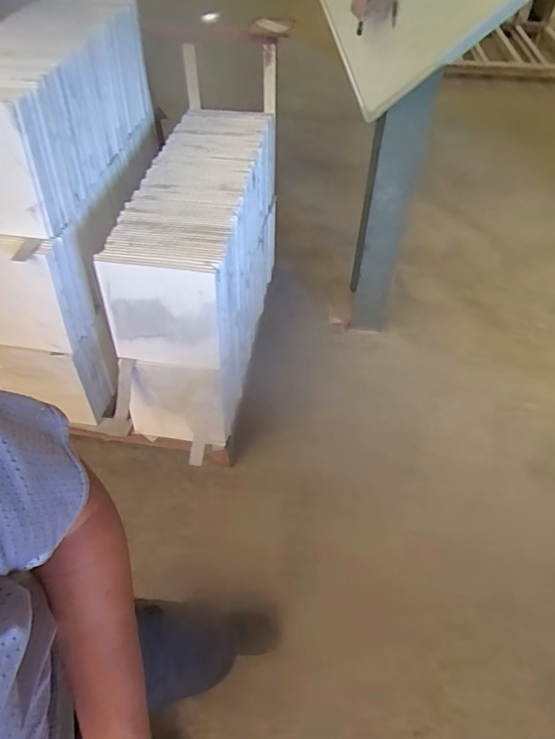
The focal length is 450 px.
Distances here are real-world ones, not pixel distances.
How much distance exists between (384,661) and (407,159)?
4.714ft

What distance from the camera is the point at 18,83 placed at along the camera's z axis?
3.461 ft

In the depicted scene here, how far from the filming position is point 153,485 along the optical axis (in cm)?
163.6

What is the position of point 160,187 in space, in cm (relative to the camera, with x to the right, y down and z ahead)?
(-35.4, -55.4, 134.6)

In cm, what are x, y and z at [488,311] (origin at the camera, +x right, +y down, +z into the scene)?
(96.7, -26.8, 206.8)

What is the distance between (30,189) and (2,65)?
1.033 ft

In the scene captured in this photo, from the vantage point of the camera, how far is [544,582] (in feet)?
4.67

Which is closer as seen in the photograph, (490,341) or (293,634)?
(293,634)

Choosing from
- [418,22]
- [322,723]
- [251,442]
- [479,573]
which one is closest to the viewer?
[418,22]

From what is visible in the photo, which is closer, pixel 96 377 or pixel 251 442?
pixel 96 377

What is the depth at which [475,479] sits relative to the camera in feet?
5.17

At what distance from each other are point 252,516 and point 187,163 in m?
1.18

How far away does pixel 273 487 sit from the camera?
155.2cm

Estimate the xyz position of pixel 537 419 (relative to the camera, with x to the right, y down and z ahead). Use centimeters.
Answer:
(99.8, 19.2, 173.9)

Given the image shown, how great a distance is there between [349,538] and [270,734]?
0.54m

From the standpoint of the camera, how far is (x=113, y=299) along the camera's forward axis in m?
1.21

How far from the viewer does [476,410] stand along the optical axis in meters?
1.77

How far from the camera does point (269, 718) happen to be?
4.017 ft

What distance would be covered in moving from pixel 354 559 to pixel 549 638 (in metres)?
0.60

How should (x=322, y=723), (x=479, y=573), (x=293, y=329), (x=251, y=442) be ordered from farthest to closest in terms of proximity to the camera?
(x=293, y=329) > (x=251, y=442) > (x=479, y=573) > (x=322, y=723)

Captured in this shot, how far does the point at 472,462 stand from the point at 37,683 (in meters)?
1.56

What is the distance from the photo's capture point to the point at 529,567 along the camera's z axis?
1.44 meters

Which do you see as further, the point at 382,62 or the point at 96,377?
the point at 96,377
